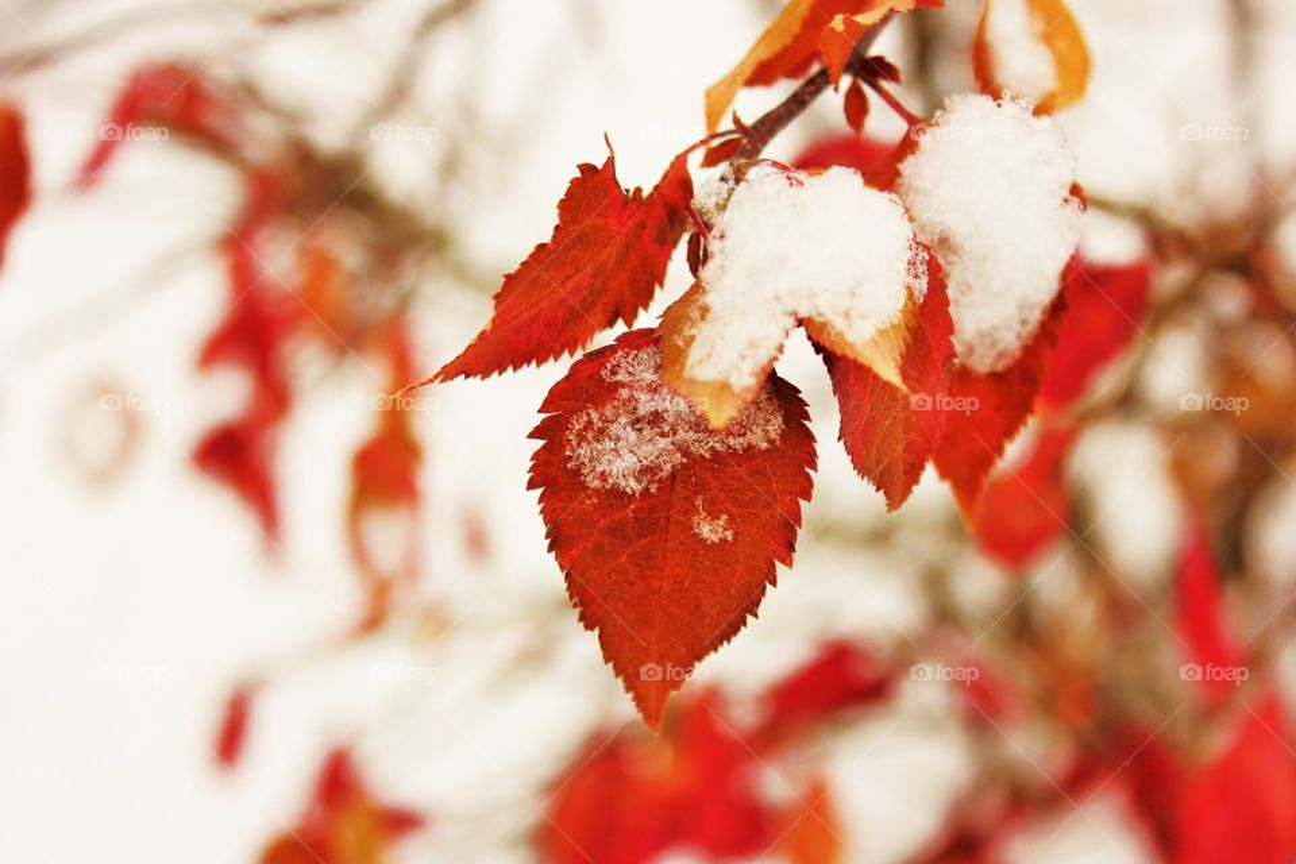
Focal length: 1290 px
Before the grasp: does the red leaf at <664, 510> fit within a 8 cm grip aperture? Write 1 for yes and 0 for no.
1
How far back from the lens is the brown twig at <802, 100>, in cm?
about 16.9 cm
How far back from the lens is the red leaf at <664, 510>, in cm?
about 16.0 cm
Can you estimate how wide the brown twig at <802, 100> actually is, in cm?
about 0.3 cm
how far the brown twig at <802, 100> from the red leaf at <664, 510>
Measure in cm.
about 5.7 cm
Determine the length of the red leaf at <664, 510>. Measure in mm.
about 49 mm
